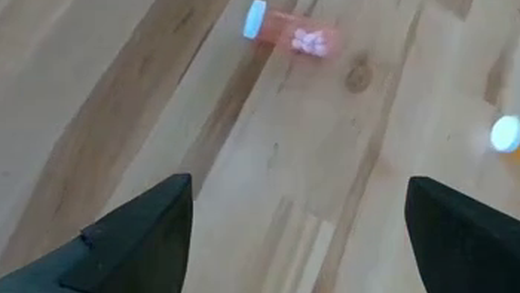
Input: If you crop this photo a little at a time from the top edge, which of the white cap at (507, 134) or the pink bottle at (280, 29) gets cut off first?
a: the pink bottle
b: the white cap
Output: a: the pink bottle
Input: Which direction, right or left, in the image should the white cap at (507, 134) be carried to place it onto the pink bottle at (280, 29)?
a: left
b: right
Output: a: left
Input: To guide a person at the camera from the pink bottle at (280, 29) to the white cap at (507, 134), do I say go right or left?
a: right
b: left
Output: a: right
Input: If a printer prints this photo starting from its bottom edge, which of the white cap at (507, 134) or the pink bottle at (280, 29) gets printed first?
a: the white cap
b: the pink bottle
Output: a: the white cap
